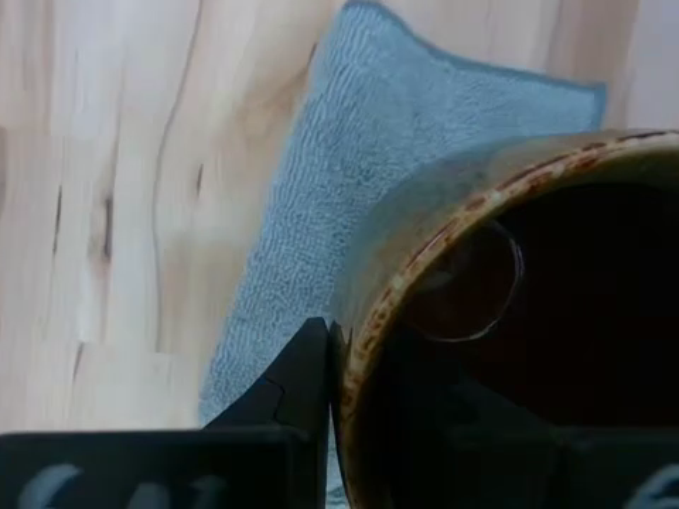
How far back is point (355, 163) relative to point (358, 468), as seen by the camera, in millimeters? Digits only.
100
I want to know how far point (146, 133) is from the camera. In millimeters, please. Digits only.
184
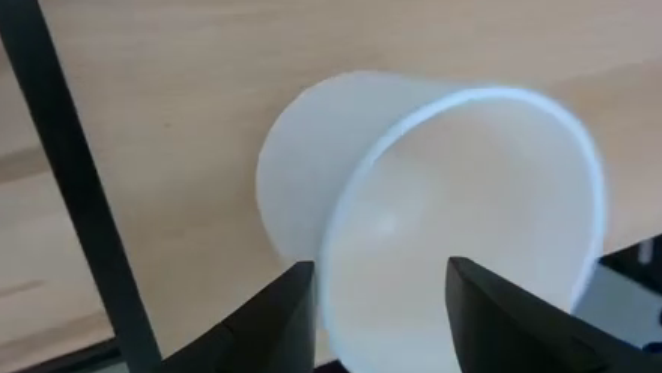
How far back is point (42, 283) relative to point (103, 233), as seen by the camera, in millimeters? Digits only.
152
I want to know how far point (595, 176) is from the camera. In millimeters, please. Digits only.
144
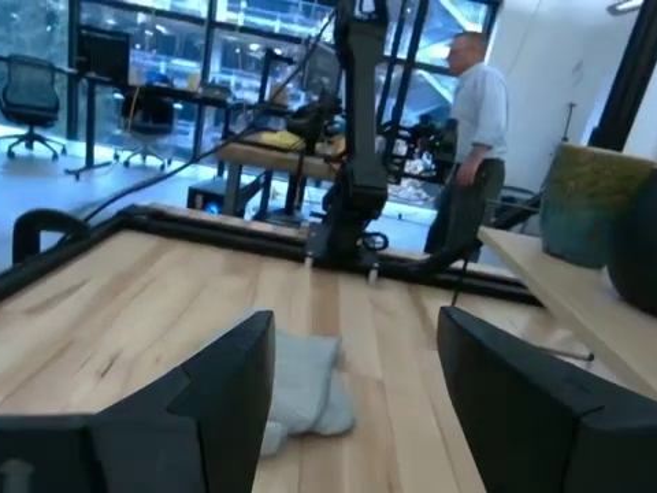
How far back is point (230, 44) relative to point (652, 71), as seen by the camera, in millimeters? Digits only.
3163
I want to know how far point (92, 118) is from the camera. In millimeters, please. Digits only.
3613
